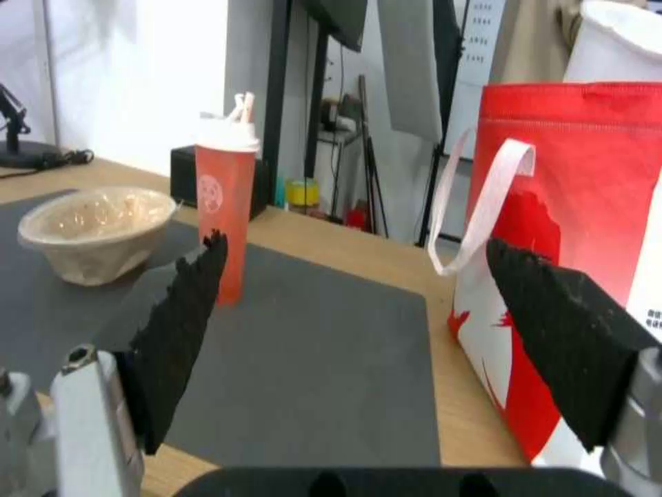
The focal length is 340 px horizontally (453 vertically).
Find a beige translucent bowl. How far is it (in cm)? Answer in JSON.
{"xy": [118, 216], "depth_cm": 55.2}
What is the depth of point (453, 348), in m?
0.501
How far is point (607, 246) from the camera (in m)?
0.269
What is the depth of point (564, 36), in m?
0.841
